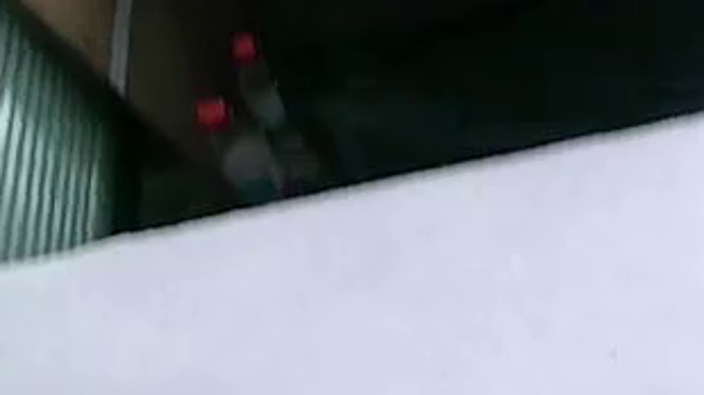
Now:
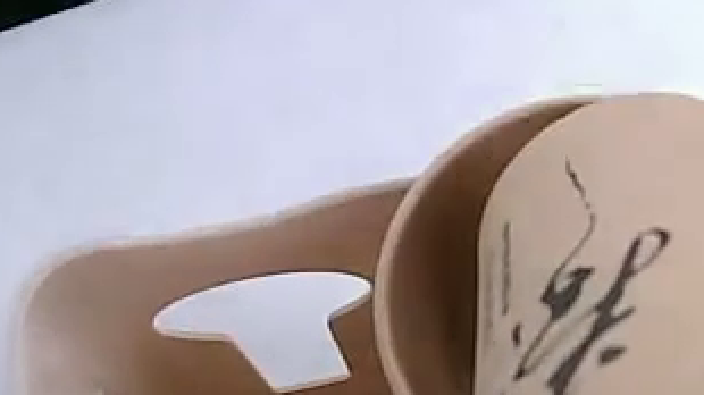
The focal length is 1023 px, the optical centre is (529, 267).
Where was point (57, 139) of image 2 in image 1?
[550, 283]
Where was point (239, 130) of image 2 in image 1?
out of view
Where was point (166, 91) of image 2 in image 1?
[672, 244]
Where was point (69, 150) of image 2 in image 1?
[561, 297]
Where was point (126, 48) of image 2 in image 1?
[629, 190]
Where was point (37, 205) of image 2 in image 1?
[523, 355]
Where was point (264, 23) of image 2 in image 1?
out of view
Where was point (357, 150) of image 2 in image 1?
out of view
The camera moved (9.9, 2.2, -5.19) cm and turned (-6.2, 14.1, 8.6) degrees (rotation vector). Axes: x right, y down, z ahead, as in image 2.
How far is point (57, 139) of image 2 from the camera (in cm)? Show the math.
In image 1: (550, 283)
Lens distortion: small
Without the rotation = (550, 283) rotated by (6.2, -14.1, -8.6) degrees = (288, 187)
Parallax in x = 288 - 57 = 231 px
Pixels from centre = 288 - 529 = -241 px
Depth = (focal length · move right - pixels from centre · move ahead) / parallax = (1023 · 9.9 - (-241) · (-5.19)) / 231 = (10127.7 - 1250.79) / 231 = 8876.91 / 231 = 38.4 cm
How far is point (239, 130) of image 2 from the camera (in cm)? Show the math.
In image 1: out of view, so can't triangulate
Depth by eye ≈ 39.3 cm
